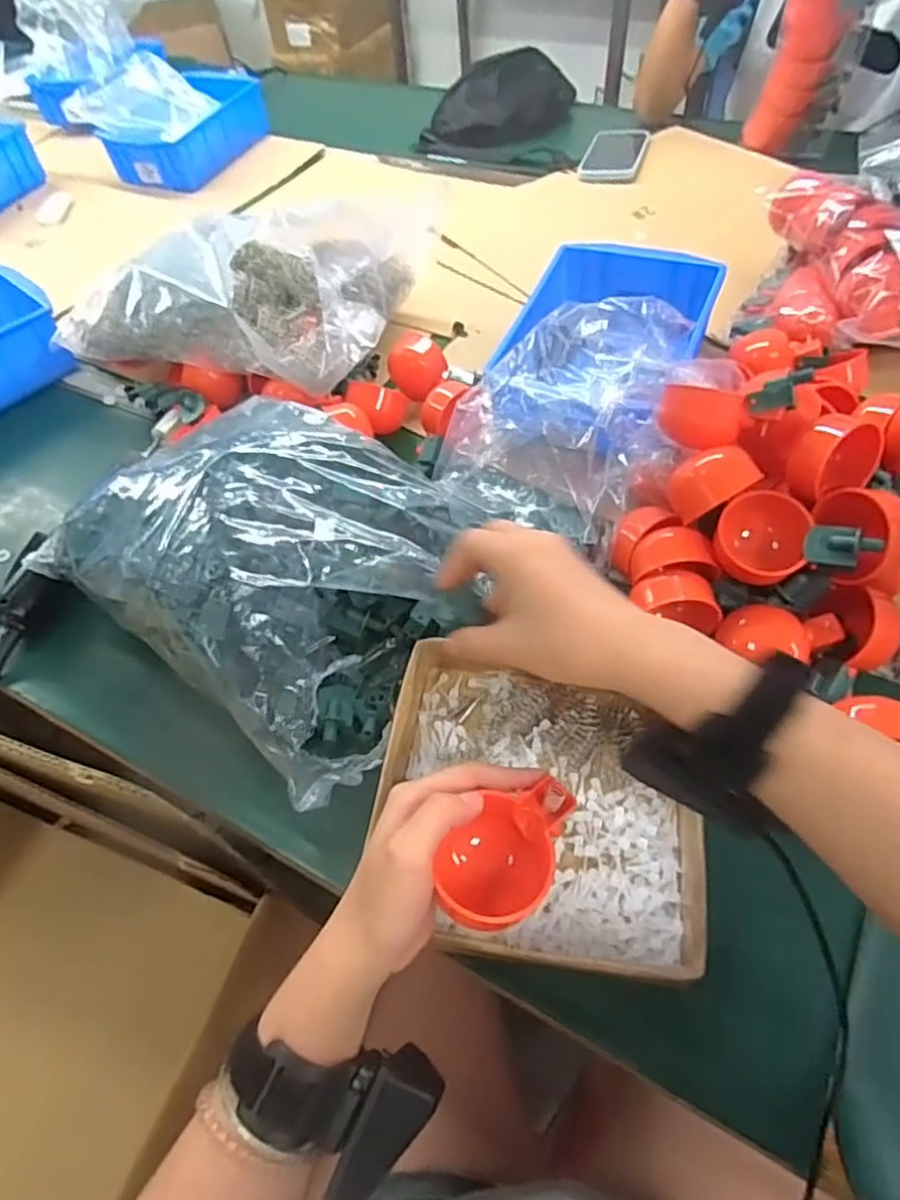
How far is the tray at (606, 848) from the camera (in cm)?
41.6
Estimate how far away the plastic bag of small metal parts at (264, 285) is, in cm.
67.5
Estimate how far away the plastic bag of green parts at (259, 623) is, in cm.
52.0
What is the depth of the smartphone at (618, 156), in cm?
101.0
